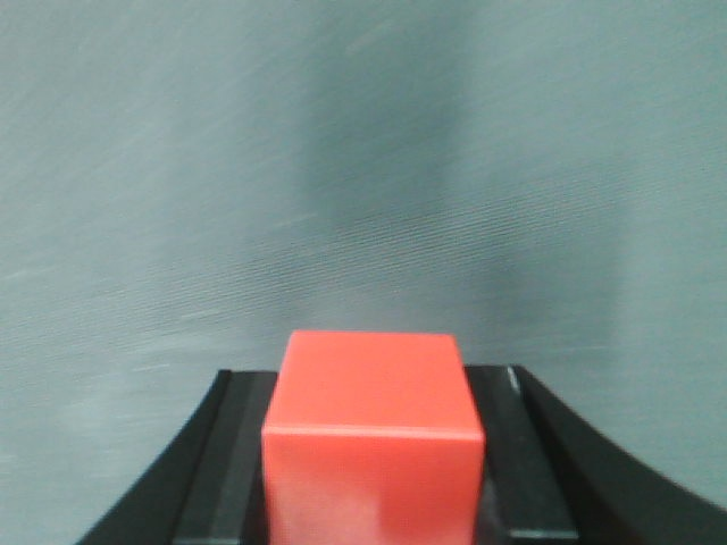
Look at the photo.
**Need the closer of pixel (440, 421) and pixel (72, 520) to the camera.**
Pixel (440, 421)

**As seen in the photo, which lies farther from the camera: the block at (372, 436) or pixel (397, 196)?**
Pixel (397, 196)

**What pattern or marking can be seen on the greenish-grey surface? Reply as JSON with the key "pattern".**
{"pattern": "fine thin lines"}

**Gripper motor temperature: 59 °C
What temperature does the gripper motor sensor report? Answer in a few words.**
59 °C

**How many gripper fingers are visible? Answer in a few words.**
Two fingers

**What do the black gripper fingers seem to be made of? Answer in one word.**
Plastic

